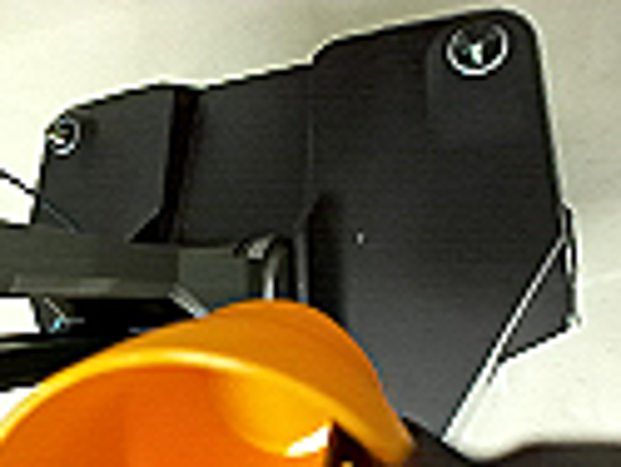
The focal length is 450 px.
Q: Is the distance from the camera to the point at <360, 216> greater than the distance to the point at <111, 27>? Return a boolean.
A: false
Q: Give the 3D distance separating the point at <260, 365> and the point at <111, 27>.
A: 1123 millimetres
Q: Depth of the point at <235, 27> from the viewer?
A: 891 millimetres
Q: the depth at the point at <260, 365>?
A: 99 millimetres
Q: what is distance of the point at <52, 141> to the camera
A: 621 millimetres
